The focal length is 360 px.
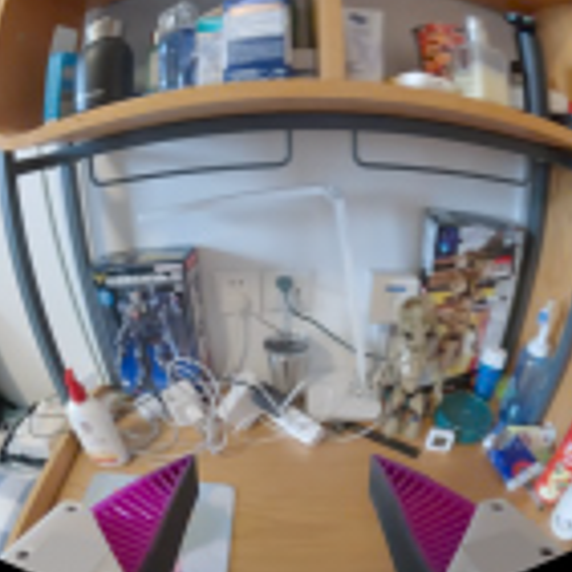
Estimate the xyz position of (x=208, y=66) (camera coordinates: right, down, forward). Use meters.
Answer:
(-0.082, -0.247, 0.333)

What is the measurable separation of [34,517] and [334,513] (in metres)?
0.489

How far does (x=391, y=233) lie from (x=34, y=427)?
0.858 metres

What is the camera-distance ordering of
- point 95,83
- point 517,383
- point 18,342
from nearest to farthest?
1. point 95,83
2. point 517,383
3. point 18,342

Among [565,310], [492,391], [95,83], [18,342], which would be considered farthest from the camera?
[18,342]

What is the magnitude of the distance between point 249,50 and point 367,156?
322 mm

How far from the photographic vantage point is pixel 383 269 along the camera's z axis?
638 millimetres

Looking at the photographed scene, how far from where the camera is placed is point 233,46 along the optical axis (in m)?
0.290

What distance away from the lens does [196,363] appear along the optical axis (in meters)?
0.619

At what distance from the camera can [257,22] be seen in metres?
0.278

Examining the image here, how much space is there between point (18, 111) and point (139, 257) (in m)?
0.349

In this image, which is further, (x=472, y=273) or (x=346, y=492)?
(x=472, y=273)

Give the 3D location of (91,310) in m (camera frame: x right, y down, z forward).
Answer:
(-0.395, 0.041, 0.644)

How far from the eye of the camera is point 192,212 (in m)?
0.616

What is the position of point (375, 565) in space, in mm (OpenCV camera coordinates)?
(123, 364, 348)

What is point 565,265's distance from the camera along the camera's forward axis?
493 millimetres

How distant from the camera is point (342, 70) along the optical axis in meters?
0.283

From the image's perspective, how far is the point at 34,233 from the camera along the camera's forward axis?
0.625 m

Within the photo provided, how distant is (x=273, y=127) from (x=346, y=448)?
1.693ft

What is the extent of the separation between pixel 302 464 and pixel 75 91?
0.654 metres

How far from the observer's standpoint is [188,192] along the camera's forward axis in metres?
0.601

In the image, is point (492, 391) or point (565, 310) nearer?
point (565, 310)
